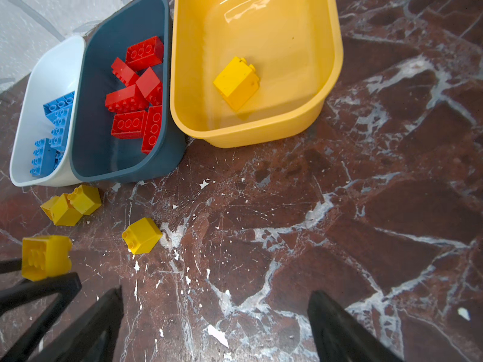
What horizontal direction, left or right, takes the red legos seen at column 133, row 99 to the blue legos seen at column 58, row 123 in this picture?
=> left
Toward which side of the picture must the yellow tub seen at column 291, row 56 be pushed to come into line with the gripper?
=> left
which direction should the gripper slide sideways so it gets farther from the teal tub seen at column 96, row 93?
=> right
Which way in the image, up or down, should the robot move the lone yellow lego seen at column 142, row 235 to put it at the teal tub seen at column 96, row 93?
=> up
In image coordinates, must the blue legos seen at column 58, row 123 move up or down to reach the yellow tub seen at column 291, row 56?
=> up
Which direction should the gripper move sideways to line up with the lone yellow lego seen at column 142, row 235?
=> left
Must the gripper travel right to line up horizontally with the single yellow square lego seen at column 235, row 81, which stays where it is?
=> yes
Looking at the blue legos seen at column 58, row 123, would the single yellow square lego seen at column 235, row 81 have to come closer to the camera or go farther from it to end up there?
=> farther
